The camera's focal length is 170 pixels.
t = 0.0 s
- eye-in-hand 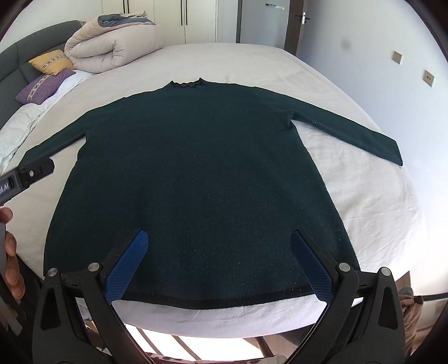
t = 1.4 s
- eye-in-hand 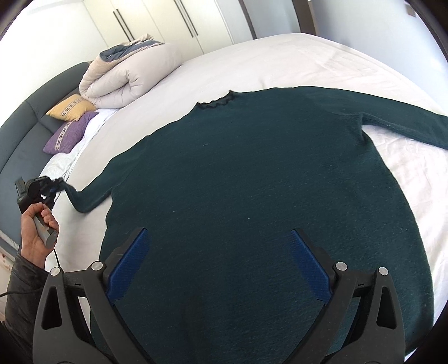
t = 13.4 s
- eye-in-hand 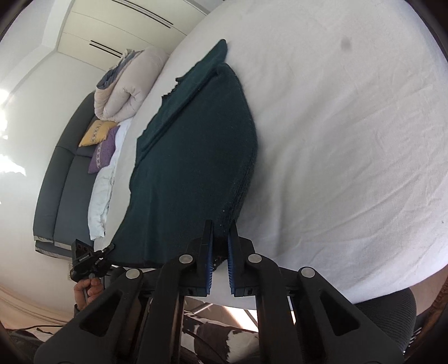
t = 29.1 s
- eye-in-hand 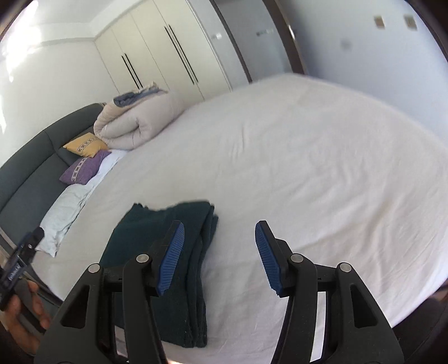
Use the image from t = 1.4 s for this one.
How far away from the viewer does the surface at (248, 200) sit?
23.6 cm or so.
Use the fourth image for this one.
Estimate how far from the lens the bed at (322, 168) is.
Depth: 31.3 cm.
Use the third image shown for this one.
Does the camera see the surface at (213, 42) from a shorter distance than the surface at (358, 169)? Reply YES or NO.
NO.
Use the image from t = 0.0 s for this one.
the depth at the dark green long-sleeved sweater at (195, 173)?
29.2 cm, roughly.
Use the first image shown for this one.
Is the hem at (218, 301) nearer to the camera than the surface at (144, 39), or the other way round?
The closer one is the hem at (218, 301).
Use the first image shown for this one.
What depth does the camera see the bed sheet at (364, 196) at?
25.9 cm.
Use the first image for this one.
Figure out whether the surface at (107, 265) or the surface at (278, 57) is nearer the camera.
Closer: the surface at (107, 265)
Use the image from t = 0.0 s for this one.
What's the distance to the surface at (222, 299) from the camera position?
Approximately 16.5 cm.
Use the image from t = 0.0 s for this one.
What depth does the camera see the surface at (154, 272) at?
Roughly 18.3 cm from the viewpoint.
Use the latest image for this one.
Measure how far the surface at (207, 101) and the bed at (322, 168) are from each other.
~133.1 cm
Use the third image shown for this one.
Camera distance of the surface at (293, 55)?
Estimated at 17.8 cm.
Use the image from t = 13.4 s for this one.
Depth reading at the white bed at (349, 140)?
11.0 cm, roughly.
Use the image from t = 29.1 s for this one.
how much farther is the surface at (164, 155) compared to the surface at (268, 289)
I'd say 55.4 cm.
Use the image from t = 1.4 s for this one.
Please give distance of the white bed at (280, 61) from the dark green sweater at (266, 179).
Looks like 58.3 cm.
